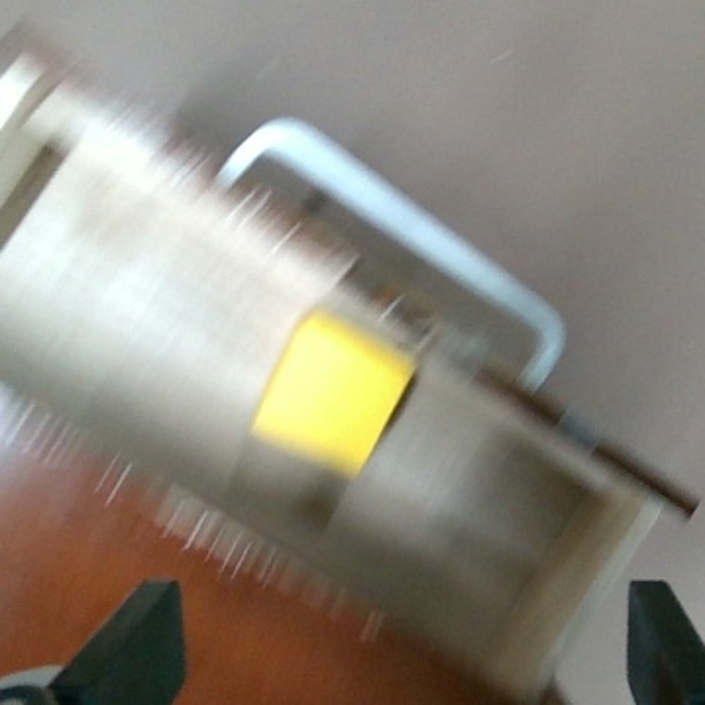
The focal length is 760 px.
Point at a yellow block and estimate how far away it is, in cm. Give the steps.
Position in the image: (340, 381)
Endpoints: (302, 454), (365, 330)
Apparent size = sqrt((365 - 302)^2 + (454 - 330)^2) = 139 px
Physical size: about 6.1 cm
Depth = focal length * physical size / apparent size = 760 * 6.1 / 139 = 33.4 cm
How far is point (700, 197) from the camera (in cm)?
51.7
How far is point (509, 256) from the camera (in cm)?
49.9
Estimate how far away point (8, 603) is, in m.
0.263
